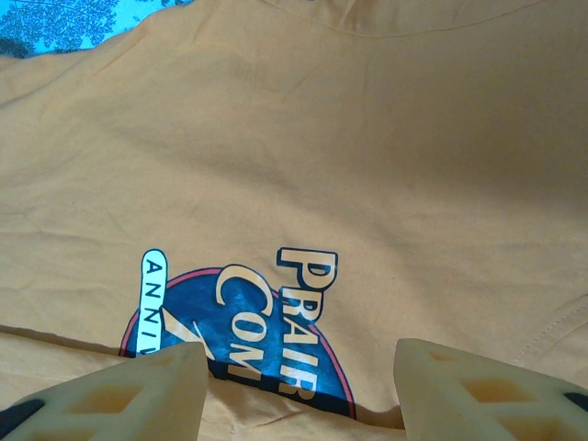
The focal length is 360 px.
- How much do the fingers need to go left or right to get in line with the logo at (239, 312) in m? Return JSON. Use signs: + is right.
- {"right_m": -0.035}
